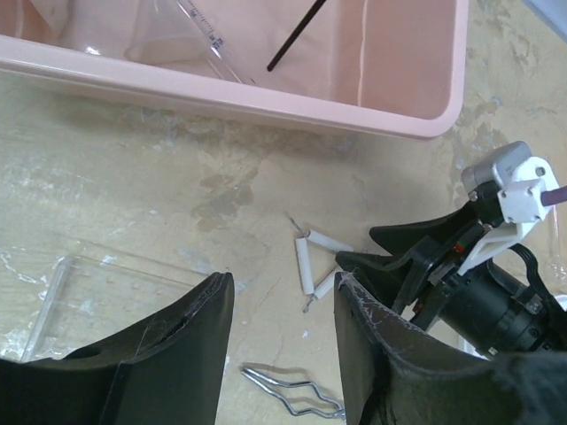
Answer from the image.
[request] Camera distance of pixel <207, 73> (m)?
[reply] 0.328
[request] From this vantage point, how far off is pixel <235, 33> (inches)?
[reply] 13.3
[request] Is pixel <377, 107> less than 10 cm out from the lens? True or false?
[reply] False.
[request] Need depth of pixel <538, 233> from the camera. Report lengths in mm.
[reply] 493
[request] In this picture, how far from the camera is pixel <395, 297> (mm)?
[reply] 294
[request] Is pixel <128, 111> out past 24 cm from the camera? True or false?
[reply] True.
